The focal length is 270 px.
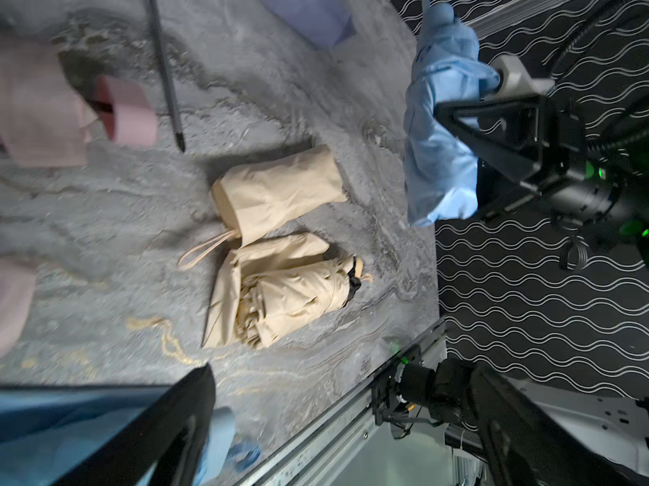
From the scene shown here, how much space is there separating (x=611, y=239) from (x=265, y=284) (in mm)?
299

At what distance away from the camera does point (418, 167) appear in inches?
8.48

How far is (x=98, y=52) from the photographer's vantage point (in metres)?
0.209

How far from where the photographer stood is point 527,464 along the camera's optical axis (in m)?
0.074

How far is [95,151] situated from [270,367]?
0.247 meters

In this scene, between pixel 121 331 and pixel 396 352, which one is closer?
pixel 121 331

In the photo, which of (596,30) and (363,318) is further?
(596,30)

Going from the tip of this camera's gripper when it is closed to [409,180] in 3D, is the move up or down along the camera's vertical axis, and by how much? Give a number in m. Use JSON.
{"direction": "up", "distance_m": 0.096}

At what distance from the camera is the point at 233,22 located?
288 millimetres

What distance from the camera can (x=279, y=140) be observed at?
333mm

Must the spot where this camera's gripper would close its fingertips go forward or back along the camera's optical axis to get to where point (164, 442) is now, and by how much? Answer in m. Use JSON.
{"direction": "back", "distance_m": 0.019}

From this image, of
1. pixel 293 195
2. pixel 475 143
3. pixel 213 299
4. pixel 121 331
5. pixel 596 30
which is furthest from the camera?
pixel 596 30

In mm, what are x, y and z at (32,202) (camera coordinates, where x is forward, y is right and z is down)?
(186, -184, -25)

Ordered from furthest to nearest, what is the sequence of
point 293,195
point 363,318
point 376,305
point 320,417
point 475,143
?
point 376,305 > point 363,318 > point 320,417 > point 293,195 > point 475,143

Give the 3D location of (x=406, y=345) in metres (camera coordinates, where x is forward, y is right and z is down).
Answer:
(0.577, 0.176, 0.203)

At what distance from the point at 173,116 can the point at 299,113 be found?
16.3 centimetres

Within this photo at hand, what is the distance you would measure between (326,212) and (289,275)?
5.44 inches

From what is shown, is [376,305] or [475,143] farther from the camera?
[376,305]

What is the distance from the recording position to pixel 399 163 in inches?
22.86

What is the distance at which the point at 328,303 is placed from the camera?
0.325m

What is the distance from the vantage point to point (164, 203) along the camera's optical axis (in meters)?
0.241

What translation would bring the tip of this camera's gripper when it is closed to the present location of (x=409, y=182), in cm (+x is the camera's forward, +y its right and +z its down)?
(12.9, 6.6, -9.5)

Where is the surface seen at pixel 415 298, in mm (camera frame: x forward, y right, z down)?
(620, 212, 118)

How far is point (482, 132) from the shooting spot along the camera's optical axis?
0.199 m

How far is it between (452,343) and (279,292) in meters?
0.683

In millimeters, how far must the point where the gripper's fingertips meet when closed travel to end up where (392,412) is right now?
478

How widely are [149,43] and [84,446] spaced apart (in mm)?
275
